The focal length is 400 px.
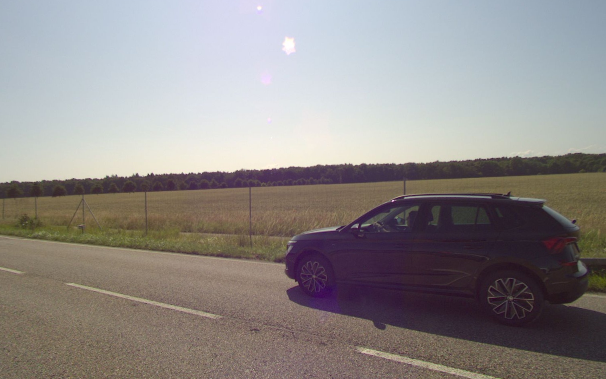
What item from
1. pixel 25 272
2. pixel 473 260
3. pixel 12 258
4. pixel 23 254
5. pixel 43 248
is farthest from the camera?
pixel 43 248

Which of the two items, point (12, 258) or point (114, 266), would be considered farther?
point (12, 258)

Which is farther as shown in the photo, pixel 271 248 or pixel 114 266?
pixel 271 248

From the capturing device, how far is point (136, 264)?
10.9 m

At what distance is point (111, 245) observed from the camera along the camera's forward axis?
1420 cm

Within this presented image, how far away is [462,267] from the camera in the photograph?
16.8ft

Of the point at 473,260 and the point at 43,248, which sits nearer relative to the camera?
the point at 473,260

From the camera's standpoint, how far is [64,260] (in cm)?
1184

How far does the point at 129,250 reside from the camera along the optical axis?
13.0 metres

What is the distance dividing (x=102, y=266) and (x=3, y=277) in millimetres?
2230

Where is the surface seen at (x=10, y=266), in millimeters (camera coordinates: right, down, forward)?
(-8441, 2155, 10937)

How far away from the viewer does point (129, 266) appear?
412 inches

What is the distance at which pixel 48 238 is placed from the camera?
19829mm

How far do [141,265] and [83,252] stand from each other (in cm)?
467

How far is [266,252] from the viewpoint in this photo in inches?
470

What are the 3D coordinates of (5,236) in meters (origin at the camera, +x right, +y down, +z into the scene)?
(-16.32, 2.48, 20.84)

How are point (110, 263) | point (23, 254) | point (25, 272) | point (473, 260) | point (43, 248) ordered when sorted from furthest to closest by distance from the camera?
point (43, 248) → point (23, 254) → point (110, 263) → point (25, 272) → point (473, 260)

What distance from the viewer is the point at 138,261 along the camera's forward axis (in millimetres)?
11345

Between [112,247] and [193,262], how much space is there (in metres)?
4.82

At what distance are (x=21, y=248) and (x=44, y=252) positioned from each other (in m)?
2.36

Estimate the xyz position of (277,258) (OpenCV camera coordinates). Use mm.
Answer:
(-722, 1799, 10859)

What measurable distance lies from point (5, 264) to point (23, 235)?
11.8 metres

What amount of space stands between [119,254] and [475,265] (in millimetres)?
11496
